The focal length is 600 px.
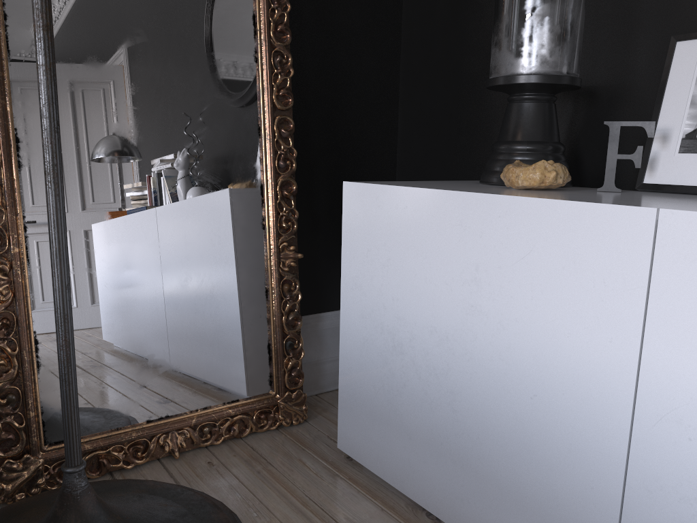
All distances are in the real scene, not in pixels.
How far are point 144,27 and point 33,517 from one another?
1360 mm

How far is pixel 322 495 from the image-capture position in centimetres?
174

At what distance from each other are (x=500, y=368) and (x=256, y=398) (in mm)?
1015

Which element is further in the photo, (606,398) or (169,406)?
(169,406)

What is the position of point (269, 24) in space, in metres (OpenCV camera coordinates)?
(-0.26, -0.81, 1.98)

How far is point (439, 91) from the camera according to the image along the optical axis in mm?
2310

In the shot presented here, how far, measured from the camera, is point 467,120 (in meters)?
2.21

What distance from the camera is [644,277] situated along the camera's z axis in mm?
1055

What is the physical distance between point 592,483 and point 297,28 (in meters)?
1.76

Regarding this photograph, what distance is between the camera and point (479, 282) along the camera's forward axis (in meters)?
1.37

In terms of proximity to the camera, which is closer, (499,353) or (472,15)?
(499,353)

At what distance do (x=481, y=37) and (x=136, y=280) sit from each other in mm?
1427

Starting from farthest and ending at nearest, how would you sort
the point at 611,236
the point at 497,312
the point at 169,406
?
the point at 169,406 → the point at 497,312 → the point at 611,236

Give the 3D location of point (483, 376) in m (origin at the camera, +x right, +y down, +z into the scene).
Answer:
(0.31, 0.24, 1.38)

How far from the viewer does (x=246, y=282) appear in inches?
80.3

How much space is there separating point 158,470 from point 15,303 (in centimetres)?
65

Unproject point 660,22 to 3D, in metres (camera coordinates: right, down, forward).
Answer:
(0.84, -0.67, 1.62)

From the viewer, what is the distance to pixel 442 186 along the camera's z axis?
5.24ft

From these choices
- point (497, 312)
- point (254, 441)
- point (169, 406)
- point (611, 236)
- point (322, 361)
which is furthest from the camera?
point (322, 361)

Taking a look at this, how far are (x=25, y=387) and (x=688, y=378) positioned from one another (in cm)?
159

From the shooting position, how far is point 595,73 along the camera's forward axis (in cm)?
179

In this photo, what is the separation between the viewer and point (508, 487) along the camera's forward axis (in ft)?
4.45

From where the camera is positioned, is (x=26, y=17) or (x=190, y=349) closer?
(x=26, y=17)
